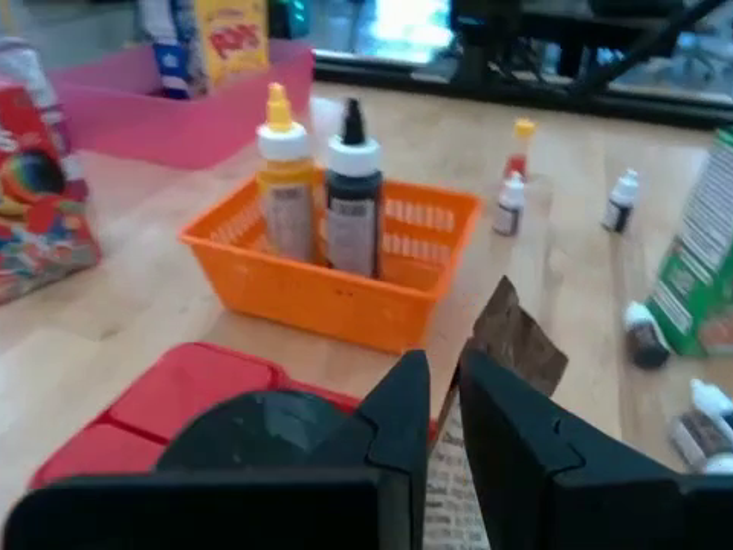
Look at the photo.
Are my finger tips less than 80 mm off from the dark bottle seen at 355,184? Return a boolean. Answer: false
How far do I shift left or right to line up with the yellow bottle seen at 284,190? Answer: left by 76 mm
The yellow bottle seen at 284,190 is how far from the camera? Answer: 295 mm
